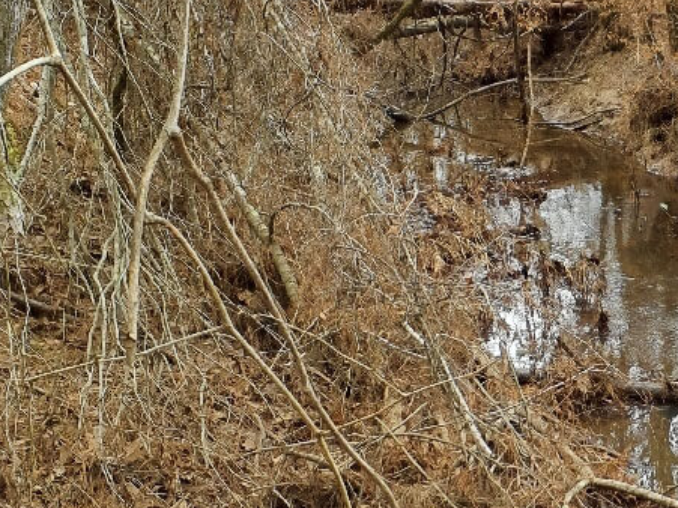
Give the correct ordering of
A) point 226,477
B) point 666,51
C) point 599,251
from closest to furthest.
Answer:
point 226,477 < point 599,251 < point 666,51

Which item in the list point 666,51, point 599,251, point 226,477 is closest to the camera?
point 226,477

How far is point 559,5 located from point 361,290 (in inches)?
330

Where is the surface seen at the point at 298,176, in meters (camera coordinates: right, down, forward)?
(-0.20, -0.39, 6.47)

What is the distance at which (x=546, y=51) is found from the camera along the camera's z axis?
1454cm

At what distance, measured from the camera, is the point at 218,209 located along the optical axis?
10.7 ft

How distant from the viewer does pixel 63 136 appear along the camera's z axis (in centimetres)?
508

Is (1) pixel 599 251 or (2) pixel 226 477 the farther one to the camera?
(1) pixel 599 251

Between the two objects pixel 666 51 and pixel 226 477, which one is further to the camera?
pixel 666 51

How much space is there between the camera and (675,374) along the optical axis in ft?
25.7

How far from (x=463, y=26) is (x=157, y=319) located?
9.29m

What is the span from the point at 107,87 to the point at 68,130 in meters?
0.74

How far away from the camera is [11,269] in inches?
183

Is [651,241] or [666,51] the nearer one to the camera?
[651,241]

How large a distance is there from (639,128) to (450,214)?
4.18 m

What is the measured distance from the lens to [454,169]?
38.6 feet

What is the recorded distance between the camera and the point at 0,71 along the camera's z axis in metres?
4.67

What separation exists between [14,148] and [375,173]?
272 cm

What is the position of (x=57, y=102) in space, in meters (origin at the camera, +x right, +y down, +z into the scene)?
(-1.20, -0.65, 5.53)

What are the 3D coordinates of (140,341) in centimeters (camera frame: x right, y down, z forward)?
(-62, 27, 401)

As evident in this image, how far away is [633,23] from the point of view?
13036 mm

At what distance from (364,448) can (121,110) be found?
196 centimetres

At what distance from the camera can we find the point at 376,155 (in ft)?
22.4
